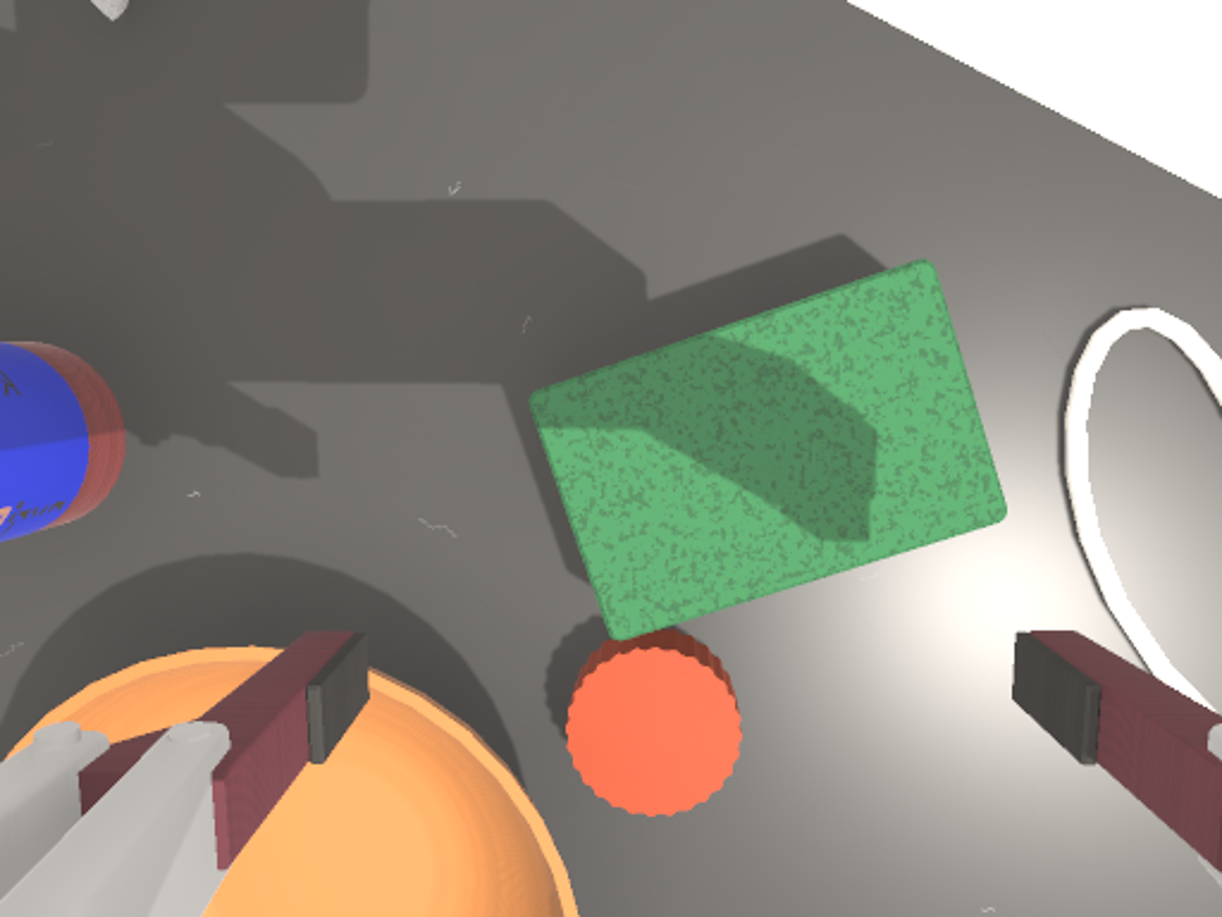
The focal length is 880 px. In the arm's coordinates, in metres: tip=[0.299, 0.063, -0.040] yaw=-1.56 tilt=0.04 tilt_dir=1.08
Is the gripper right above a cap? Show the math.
Cap: at (655, 722)
Where the gripper would land: (680, 581)
Gap right in the image ≈ -0.005 m
Gap up in the image ≈ -0.038 m
Image right, in the arm's axes = (cos(yaw), sin(yaw)) = (cos(-1.56), sin(-1.56)) = (0.011, -1.000)
Image up, in the arm's axes = (-sin(yaw), cos(yaw)) = (1.000, 0.011)
Move = gap right × image right + gap up × image up = -0.005 × (0.011, -1.000) + (-0.038) × (1.000, 0.011) = (-0.038, 0.005) m
Goal = tip + move = (0.299, 0.063) + (-0.038, 0.005) = (0.261, 0.068) m
Distance to move = √((-0.038)² + 0.005²) = 0.038 m
Lined up (within 0.02 m)? 0.038 ≥ 0.02, so no
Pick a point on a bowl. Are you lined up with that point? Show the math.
Bowl: at (361, 808)
Where the gripper would land: (680, 581)
Gap right in the image ≈ -0.083 m
Gap up in the image ≈ -0.068 m
Image right, in the arm's axes = (cos(yaw), sin(yaw)) = (cos(-1.56), sin(-1.56)) = (0.011, -1.000)
Image up, in the arm's axes = (-sin(yaw), cos(yaw)) = (1.000, 0.011)
Move = gap right × image right + gap up × image up = -0.083 × (0.011, -1.000) + (-0.068) × (1.000, 0.011) = (-0.069, 0.082) m
Goal = tip + move = (0.299, 0.063) + (-0.069, 0.082) = (0.230, 0.145) m
Distance to move = √((-0.069)² + 0.082²) = 0.107 m
Lined up (within 0.02 m)? 0.107 ≥ 0.02, so no
